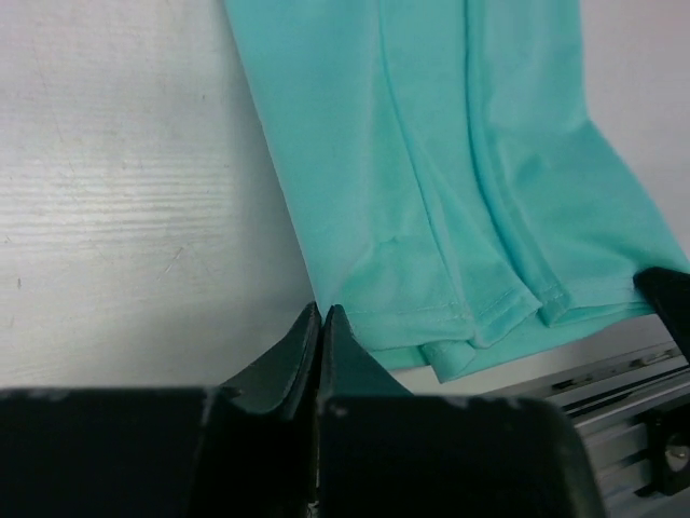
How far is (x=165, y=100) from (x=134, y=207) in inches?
2.11

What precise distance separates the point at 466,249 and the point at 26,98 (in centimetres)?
21.5

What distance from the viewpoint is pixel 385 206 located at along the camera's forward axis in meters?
0.214

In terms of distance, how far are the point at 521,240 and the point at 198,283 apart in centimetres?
17.2

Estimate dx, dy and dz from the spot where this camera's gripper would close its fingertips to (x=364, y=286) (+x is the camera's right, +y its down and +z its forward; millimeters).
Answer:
(15, -7, 44)

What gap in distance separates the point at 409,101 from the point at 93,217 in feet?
0.570

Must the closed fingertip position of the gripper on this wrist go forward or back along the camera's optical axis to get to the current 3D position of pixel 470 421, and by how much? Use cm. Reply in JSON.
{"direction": "back", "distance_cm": 11.8}

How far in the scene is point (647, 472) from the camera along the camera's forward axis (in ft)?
1.093

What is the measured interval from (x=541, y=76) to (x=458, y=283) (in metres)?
0.157

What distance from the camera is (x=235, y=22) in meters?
0.203

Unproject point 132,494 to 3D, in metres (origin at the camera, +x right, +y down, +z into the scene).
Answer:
(-0.014, 0.016, 0.028)

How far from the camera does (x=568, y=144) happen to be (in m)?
0.262

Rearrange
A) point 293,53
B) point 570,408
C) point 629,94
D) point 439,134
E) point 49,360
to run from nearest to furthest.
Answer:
point 49,360 < point 293,53 < point 439,134 < point 570,408 < point 629,94

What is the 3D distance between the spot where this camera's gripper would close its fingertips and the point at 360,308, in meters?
0.040

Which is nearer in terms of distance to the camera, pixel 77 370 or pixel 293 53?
pixel 77 370

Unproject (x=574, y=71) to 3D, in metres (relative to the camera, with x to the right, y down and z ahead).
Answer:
(0.151, -0.125, 0.273)

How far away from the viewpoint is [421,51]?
0.247 m

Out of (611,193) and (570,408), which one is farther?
(570,408)

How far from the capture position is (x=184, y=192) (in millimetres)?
204

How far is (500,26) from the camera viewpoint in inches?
10.24

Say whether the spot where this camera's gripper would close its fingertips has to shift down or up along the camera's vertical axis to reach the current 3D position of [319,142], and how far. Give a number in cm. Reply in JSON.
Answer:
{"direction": "up", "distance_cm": 7.4}

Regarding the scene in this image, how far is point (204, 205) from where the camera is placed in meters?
0.208

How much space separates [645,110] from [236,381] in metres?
0.403

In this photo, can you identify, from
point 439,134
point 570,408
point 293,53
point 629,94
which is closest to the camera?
point 293,53

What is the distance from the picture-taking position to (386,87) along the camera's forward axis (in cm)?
23.7

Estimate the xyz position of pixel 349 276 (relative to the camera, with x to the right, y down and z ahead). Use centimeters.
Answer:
(0.3, 0.6, 19.1)

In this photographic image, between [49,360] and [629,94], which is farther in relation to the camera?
[629,94]
